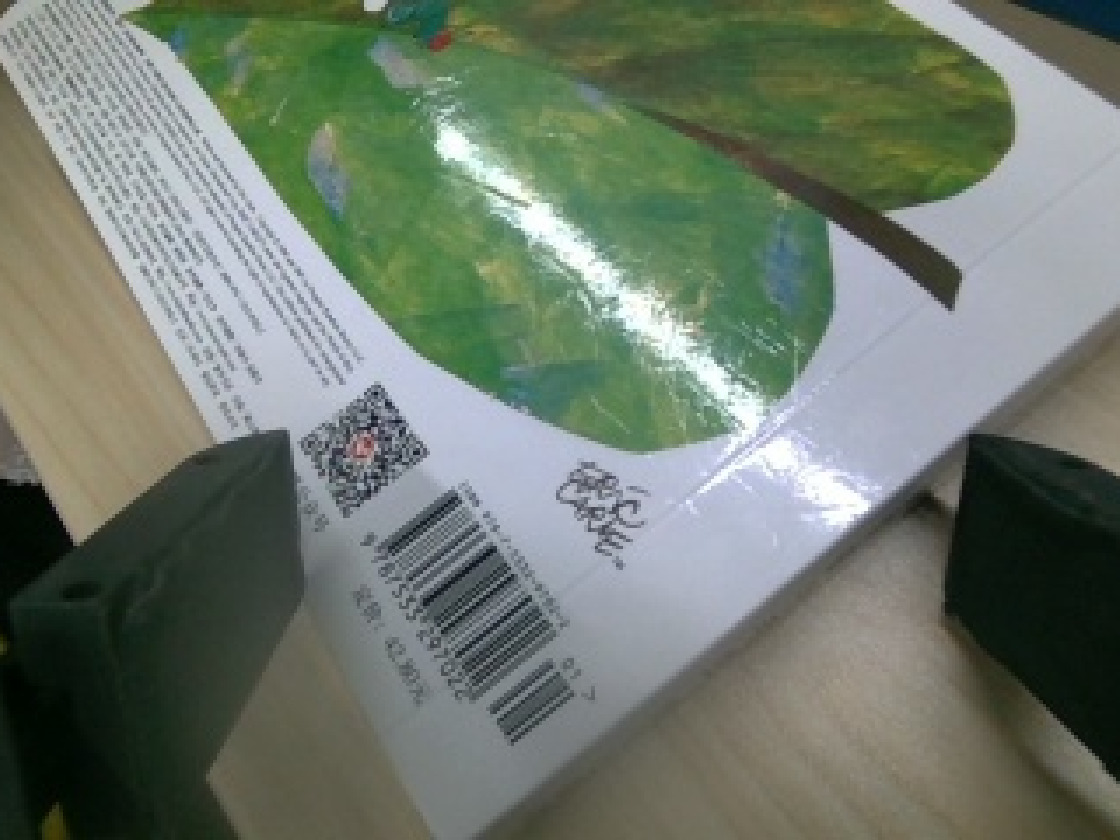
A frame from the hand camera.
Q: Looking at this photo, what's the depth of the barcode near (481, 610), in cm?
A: 8.9
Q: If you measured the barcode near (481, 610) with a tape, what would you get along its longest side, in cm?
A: 2.2
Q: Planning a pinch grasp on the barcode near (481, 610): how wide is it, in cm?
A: 1.1
